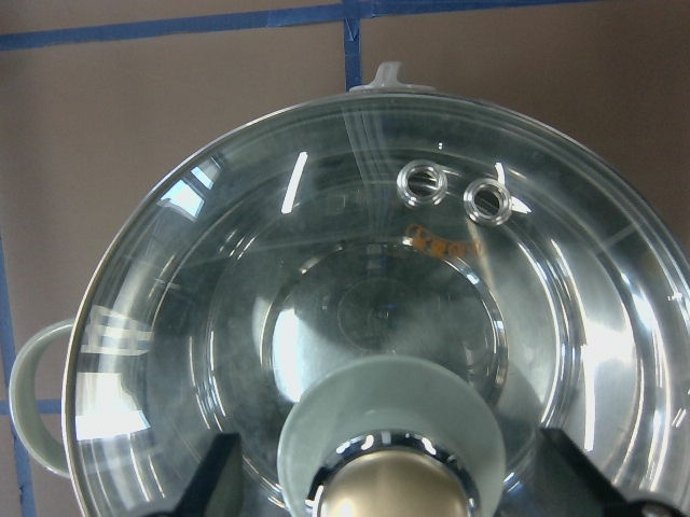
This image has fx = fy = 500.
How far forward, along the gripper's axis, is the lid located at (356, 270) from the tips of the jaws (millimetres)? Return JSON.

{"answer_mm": 119}

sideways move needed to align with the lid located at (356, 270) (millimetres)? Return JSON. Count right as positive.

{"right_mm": -8}

